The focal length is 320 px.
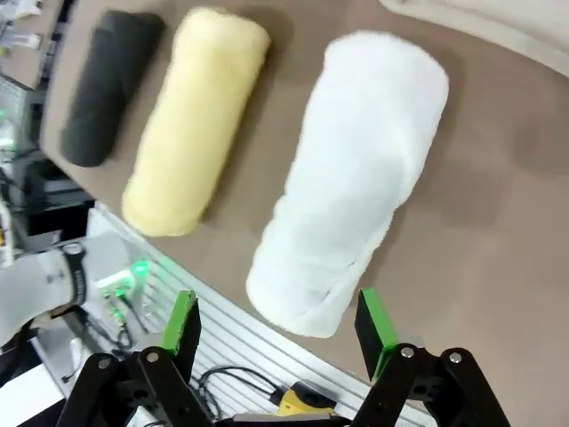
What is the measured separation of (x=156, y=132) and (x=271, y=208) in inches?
4.74

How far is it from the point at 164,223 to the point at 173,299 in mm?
351

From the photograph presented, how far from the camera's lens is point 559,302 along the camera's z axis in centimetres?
18.3

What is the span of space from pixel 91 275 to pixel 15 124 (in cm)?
108.7

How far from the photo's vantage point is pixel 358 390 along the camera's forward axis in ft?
1.446

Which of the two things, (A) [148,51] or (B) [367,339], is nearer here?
(B) [367,339]

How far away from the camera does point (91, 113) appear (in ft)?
1.052

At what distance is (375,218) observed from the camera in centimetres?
19.0

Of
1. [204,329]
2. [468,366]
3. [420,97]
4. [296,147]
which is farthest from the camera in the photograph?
[204,329]

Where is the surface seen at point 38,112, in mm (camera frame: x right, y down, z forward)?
(-1054, -458, 1053)

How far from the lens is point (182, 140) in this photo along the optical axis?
24.9 cm

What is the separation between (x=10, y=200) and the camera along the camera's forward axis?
1.169 m

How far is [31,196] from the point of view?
1244 millimetres

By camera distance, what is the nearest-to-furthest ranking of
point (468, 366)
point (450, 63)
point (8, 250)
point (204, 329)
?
point (468, 366)
point (450, 63)
point (204, 329)
point (8, 250)

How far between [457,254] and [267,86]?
211 millimetres

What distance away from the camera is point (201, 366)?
584mm

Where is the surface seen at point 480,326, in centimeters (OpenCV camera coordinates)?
(15.6, 8.5, 21.7)

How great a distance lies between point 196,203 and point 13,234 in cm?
162.8

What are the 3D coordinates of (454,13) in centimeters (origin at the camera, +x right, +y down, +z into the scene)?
(12.5, -15.1, 18.1)

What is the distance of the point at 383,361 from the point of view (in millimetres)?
99

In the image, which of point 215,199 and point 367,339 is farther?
point 215,199

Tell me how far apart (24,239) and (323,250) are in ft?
5.854

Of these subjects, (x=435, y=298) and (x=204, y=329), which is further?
(x=204, y=329)
